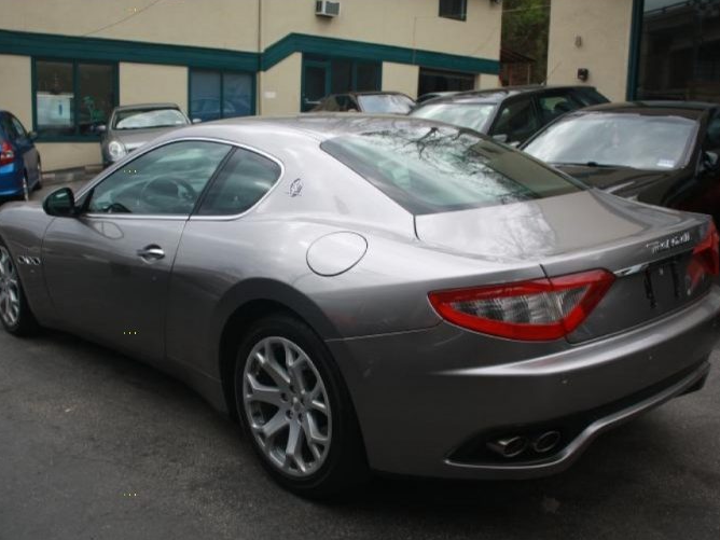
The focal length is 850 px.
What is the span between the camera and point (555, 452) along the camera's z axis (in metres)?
2.96

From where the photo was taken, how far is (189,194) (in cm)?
416

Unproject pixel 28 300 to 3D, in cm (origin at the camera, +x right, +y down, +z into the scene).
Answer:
(-210, 19, 534)

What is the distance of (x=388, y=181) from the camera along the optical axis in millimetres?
3527

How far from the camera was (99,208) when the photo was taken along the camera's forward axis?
15.5 ft

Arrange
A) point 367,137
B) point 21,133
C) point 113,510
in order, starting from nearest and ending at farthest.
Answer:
1. point 113,510
2. point 367,137
3. point 21,133

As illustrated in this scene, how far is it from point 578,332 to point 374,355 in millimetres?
701

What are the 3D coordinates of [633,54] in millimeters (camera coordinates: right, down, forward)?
(4637, -3659, 14628)

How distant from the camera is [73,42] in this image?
730 inches

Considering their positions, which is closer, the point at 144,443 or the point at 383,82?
the point at 144,443

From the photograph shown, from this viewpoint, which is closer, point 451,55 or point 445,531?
point 445,531

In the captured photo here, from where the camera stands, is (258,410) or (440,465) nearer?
(440,465)

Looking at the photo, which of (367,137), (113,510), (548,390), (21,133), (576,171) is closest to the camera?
(548,390)

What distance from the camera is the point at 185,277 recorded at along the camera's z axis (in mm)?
3849

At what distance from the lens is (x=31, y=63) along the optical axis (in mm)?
18036

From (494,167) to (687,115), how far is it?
4.15 meters

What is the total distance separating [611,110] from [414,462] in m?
5.63

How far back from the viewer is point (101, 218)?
4599 mm

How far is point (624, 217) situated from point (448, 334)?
1156 mm

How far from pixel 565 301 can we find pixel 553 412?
0.37 metres

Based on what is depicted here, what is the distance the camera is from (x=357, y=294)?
120 inches

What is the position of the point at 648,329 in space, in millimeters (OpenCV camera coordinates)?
(1060, 218, 3161)

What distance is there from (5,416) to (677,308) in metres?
3.25
